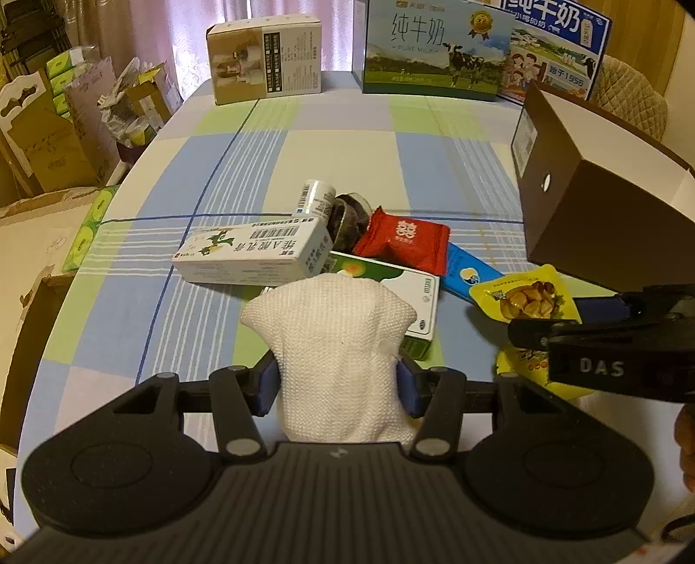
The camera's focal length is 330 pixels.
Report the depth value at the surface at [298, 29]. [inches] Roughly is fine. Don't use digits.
Fifteen inches
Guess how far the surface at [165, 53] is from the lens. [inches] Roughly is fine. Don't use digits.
Forty-three inches
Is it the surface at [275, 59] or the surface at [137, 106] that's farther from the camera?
The surface at [137, 106]
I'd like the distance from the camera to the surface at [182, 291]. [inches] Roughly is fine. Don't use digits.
Ten inches
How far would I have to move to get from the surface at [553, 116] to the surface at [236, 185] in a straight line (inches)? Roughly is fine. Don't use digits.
Fourteen inches
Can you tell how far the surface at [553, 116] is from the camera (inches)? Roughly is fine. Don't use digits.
Ten inches
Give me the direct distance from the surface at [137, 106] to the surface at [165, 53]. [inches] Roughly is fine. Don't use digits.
Twenty-four inches
